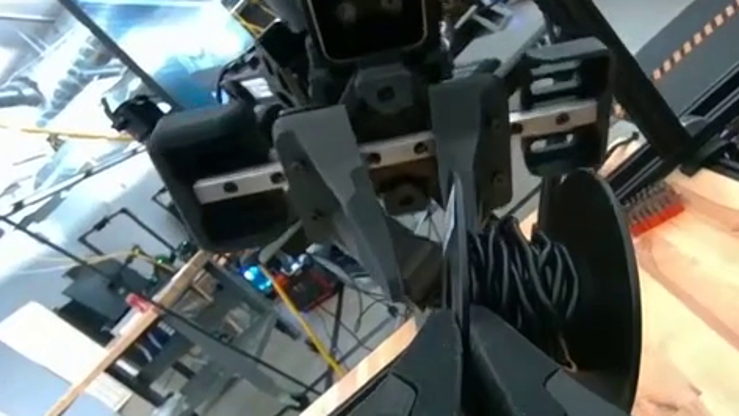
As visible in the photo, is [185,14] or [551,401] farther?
[185,14]

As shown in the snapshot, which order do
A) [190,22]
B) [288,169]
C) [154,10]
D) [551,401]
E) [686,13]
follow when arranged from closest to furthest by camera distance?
[551,401] < [288,169] < [154,10] < [190,22] < [686,13]

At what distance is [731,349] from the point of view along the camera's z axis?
390mm

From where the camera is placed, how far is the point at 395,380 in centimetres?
6.8

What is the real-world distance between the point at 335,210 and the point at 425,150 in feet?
0.149

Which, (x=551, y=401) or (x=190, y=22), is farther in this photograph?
(x=190, y=22)

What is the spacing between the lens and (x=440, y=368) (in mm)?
71

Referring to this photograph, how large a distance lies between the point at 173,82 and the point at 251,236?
82.4 centimetres

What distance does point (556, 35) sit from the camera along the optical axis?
589 millimetres

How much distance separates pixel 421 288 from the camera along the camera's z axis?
2.136 ft

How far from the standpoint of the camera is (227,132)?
20.6cm

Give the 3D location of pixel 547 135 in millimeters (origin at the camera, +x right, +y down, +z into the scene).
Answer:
(80, -33, 224)

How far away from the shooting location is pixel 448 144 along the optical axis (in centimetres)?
18.3

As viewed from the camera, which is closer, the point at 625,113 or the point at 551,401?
the point at 551,401

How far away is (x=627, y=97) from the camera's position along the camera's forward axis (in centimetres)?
59.6

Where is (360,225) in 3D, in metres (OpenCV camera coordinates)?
(-0.002, 0.006, 0.167)

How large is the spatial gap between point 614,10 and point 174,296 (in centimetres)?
364.5

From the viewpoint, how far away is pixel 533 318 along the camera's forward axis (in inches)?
4.07

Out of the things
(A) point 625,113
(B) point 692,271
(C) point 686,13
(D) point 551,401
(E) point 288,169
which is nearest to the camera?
(D) point 551,401

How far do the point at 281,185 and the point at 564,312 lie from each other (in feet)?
0.463

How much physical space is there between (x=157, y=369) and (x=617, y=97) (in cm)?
336.9

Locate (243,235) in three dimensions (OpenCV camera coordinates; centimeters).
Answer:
(-5.5, 1.2, 22.9)
